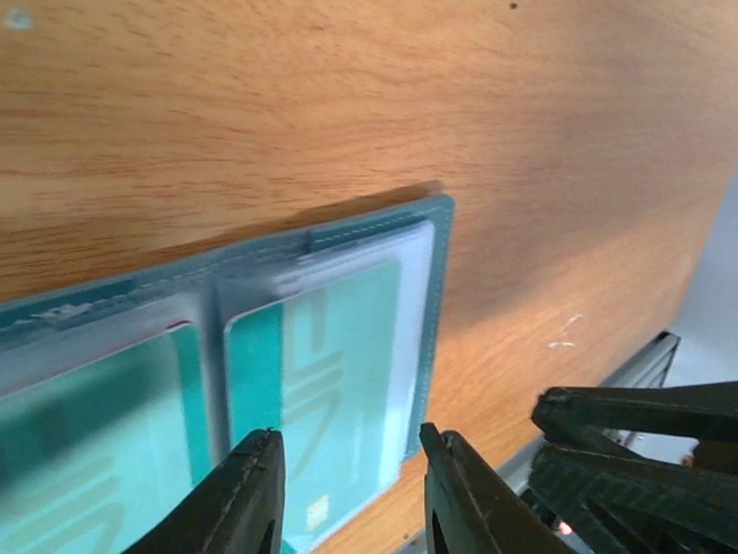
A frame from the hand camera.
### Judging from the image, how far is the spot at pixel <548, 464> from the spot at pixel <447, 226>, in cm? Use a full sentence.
The actual distance between the spot at pixel <548, 464> and the spot at pixel <447, 226> is close to 7.6 cm.

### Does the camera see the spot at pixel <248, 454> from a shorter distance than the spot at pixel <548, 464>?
yes

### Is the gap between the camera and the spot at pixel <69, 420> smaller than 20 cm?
yes

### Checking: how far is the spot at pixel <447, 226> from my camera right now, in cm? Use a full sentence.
From the lens, the spot at pixel <447, 226> is about 16.6 cm away.

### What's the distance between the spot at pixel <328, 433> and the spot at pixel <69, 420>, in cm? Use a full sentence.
The Euclidean distance from the spot at pixel <328, 433> to the spot at pixel <69, 420> measures 7.0 cm.

